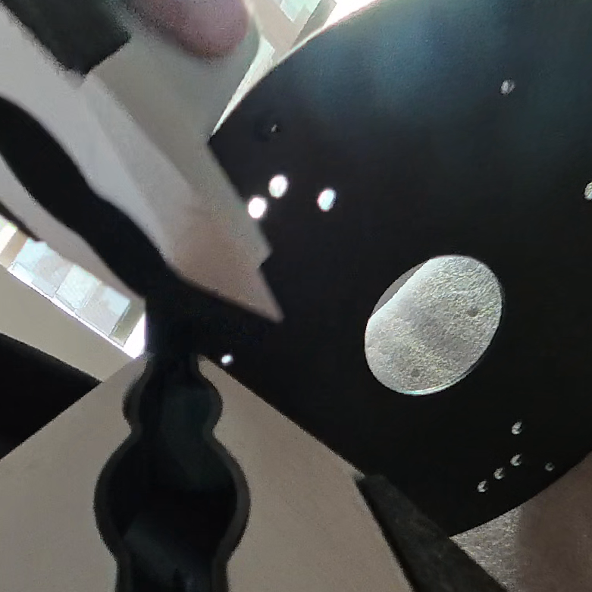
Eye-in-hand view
In the real scene, the point at 161,428 and the point at 255,300 are separated by 4 centimeters, point to point.
In the real scene, the black plate seen at 555,89 and the point at 68,370 are separated by 33 centimeters, point to point.
In the real scene, the point at 498,101 and the point at 323,253 are separated by 5 centimeters, point to point.
In the real scene, the point at 260,557 and the point at 568,154 are separated by 14 centimeters, point to point.
The camera is separated from the point at 161,428 by 13 centimeters.
